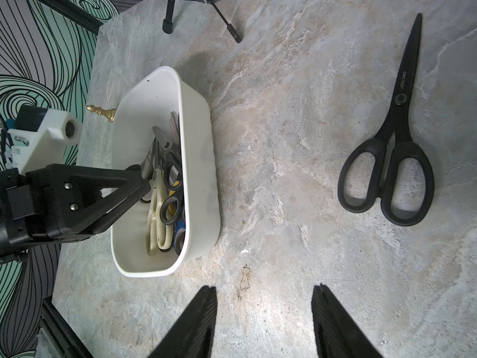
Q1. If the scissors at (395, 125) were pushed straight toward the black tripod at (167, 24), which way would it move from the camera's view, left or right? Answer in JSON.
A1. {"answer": "left"}

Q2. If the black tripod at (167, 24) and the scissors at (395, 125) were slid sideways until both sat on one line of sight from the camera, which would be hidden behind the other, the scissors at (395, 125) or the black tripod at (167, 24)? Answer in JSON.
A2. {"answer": "the black tripod"}

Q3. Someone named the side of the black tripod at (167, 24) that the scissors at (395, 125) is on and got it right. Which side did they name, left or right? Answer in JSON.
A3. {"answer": "right"}

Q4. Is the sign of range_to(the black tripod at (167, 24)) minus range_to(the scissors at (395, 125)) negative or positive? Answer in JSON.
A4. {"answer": "positive"}

